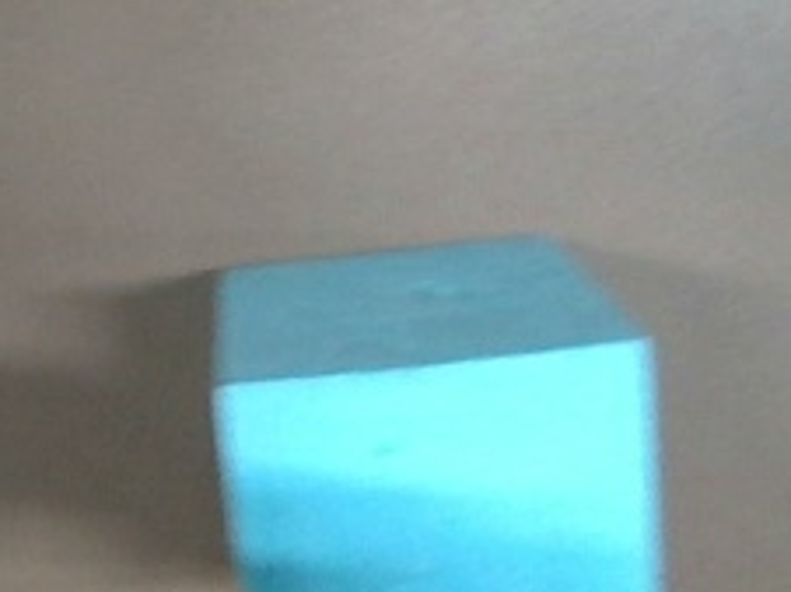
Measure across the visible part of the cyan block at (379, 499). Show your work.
Actual size ≈ 6.2 cm
Endpoints: (228, 515), (657, 470)
Size in the image = √((657 - 228)² + (515 - 470)²) = 431 px
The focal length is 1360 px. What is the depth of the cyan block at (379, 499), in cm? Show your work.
Depth = focal length · actual size / size in the image = 1360 · 6.2 / 431 = 19.6 cm
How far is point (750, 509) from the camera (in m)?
0.256
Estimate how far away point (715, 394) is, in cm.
25.1
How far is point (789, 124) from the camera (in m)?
0.241
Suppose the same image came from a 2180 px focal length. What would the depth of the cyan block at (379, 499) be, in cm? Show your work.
Depth = focal length · actual size / size in the image = 2180 · 6.2 / 431 = 31.4 cm
